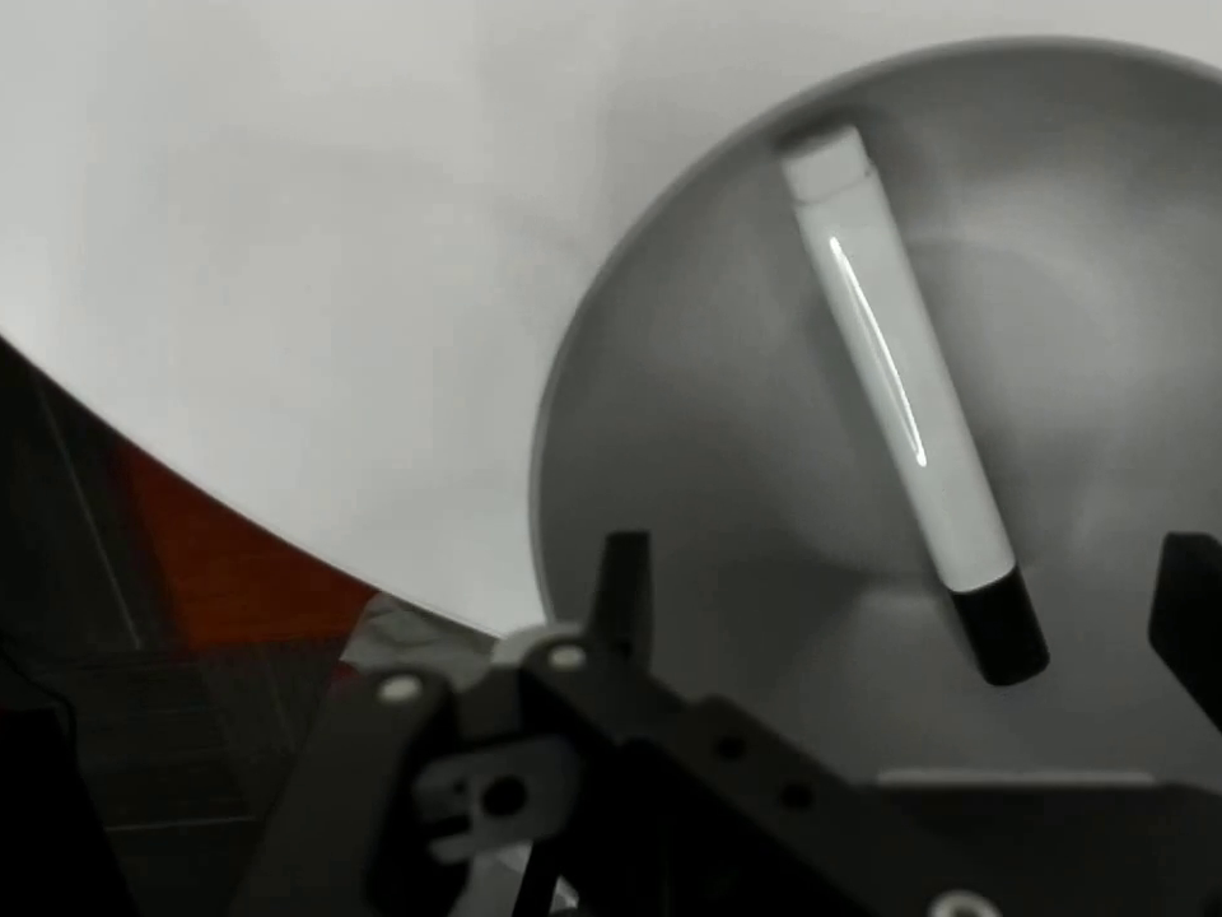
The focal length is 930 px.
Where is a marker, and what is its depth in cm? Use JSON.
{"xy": [845, 218], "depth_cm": 15.7}
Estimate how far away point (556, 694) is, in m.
0.108
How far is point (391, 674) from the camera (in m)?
0.107
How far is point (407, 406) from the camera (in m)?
0.237
